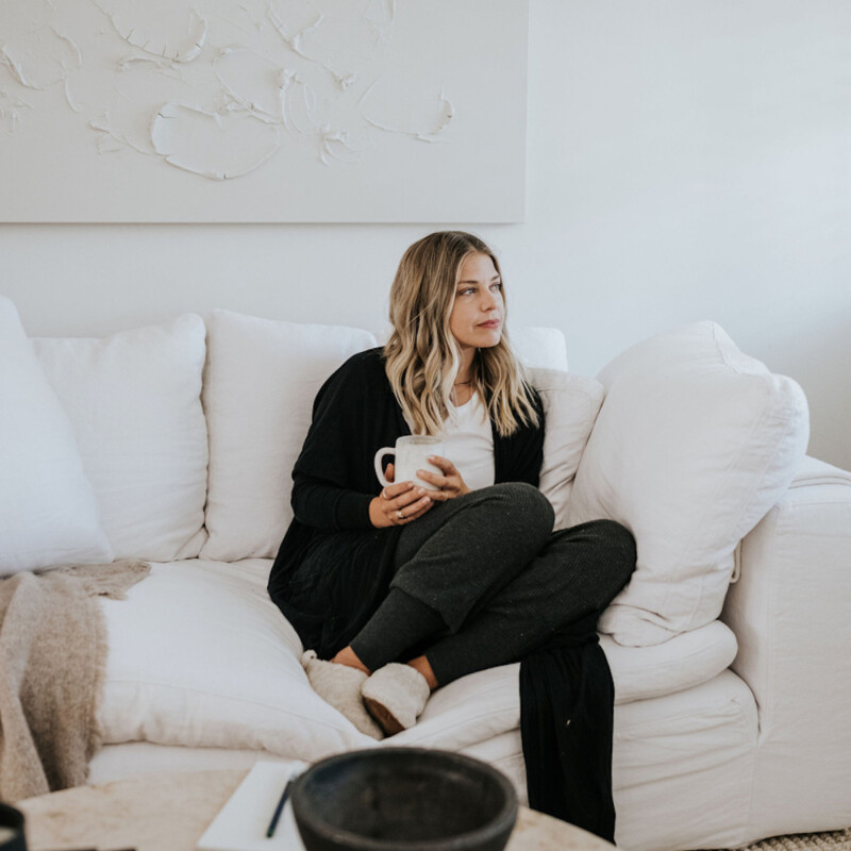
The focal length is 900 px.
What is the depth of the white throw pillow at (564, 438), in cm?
189.5
